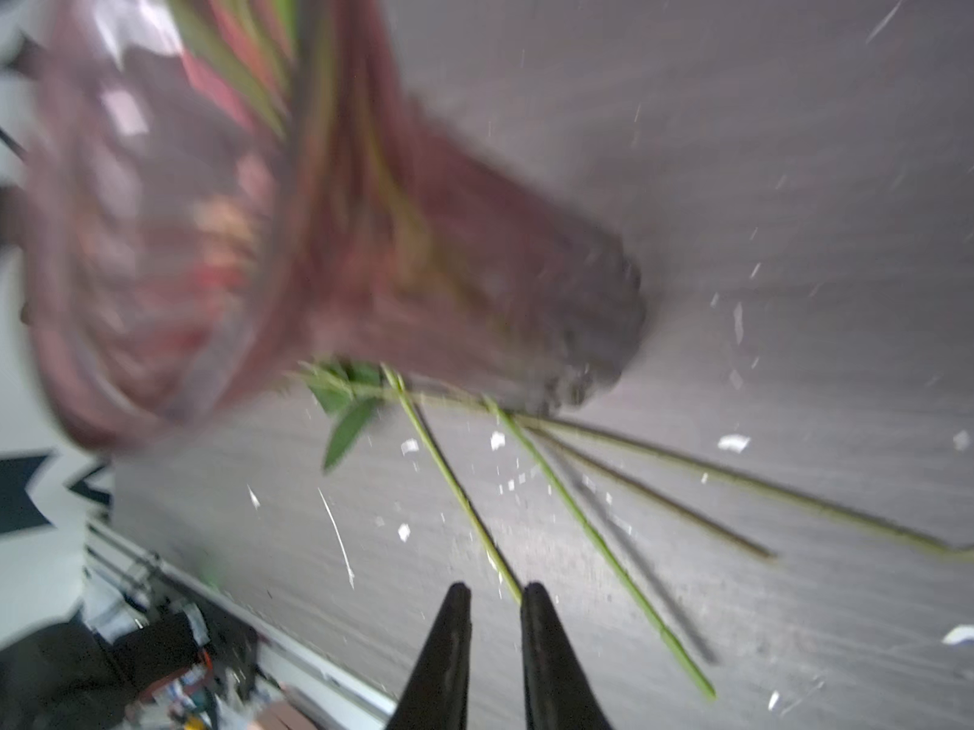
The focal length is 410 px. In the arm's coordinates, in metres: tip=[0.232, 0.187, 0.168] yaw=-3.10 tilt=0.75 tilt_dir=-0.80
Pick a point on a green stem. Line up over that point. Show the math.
Green stem: at (725, 533)
Going straight down, the gripper lands at: (643, 482)
Gap right in the image ≈ 0.040 m
Gap up in the image ≈ -0.020 m
Image right, in the arm's axes = (cos(yaw), sin(yaw)) = (cos(-3.10), sin(-3.10)) = (-0.999, -0.042)
Image up, in the arm's axes = (-sin(yaw), cos(yaw)) = (0.042, -0.999)
Move = gap right × image right + gap up × image up = 0.040 × (-0.999, -0.042) + (-0.020) × (0.042, -0.999) = (-0.041, 0.018) m
New position = tip + move = (0.232, 0.187) + (-0.041, 0.018) = (0.191, 0.205) m
Length of the move = √((-0.041)² + 0.018²) = 0.045 m
Lined up to begin with (within 0.02 m)? 0.045 ≥ 0.02, so no
